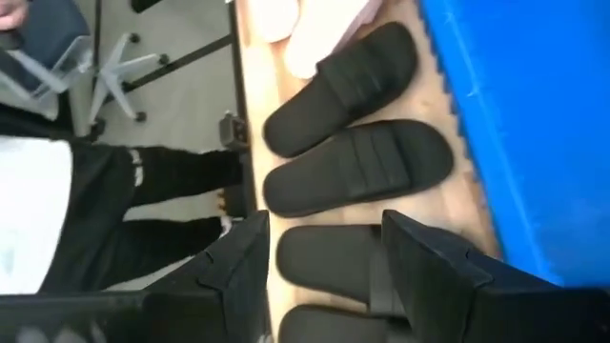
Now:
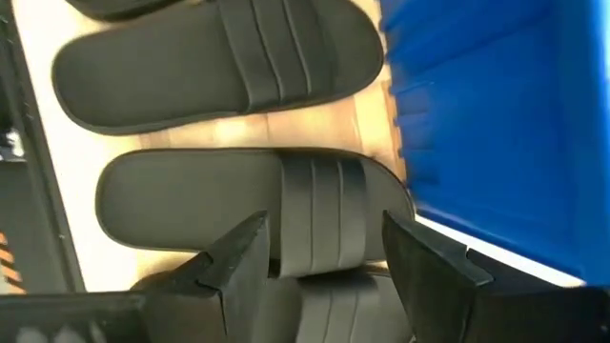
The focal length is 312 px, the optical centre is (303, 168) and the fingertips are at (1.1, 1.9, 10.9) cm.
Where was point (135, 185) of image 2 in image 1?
[294, 246]
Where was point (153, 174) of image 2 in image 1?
[304, 240]
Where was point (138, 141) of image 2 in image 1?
[298, 221]
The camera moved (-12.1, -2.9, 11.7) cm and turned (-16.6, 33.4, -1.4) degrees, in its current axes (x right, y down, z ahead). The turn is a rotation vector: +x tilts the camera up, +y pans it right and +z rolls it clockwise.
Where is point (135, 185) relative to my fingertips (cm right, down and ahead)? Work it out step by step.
Match in image 1: (294, 246)
Lens distortion: small
Without the rotation = (294, 246) rotated by (16.6, -33.4, 1.4) degrees = (86, 155)
Parallax in x = 86 − 135 = -49 px
Pixels from centre = 86 − 303 = -217 px
Depth = (focal length × move right − pixels from centre × move ahead) ÷ parallax = (312 × (-12.1) − (-217) × 11.7) ÷ (-49) = (-3775.2 − (-2538.9)) ÷ (-49) = -1236.3 ÷ (-49) = 25.2 cm
Right of the camera = (x − centre x) × depth ÷ focal length = (135 − 303) × 25.2 ÷ 312 = -13.6 cm
Down from the camera = (y − centre y) × depth ÷ focal length = (185 − 168) × 25.2 ÷ 312 = 1.4 cm
Offset = (right, down, depth) − fingertips = (-13.6, 1.4, 25.2) − (1.1, 1.9, 10.9) = (-14.7, -0.5, 14.3) cm
If I closed now, would that point be between the fingertips? no
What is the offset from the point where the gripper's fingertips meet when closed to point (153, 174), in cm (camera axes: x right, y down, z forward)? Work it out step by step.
Match in image 1: (304, 240)
Lens distortion: small
Without the rotation = (304, 240) rotated by (16.6, -33.4, 1.4) degrees = (99, 148)
Parallax in x = 99 − 153 = -54 px
Pixels from centre = 99 − 303 = -204 px
Depth = (focal length × move right − pixels from centre × move ahead) ÷ parallax = (312 × (-12.1) − (-204) × 11.7) ÷ (-54) = (-3775.2 − (-2386.8)) ÷ (-54) = -1388.4 ÷ (-54) = 25.7 cm
Right of the camera = (x − centre x) × depth ÷ focal length = (153 − 303) × 25.7 ÷ 312 = -12.4 cm
Down from the camera = (y − centre y) × depth ÷ focal length = (174 − 168) × 25.7 ÷ 312 = 0.5 cm
Offset = (right, down, depth) − fingertips = (-12.4, 0.5, 25.7) − (1.1, 1.9, 10.9) = (-13.5, -1.4, 14.8) cm
If I closed now, would that point be between the fingertips? no
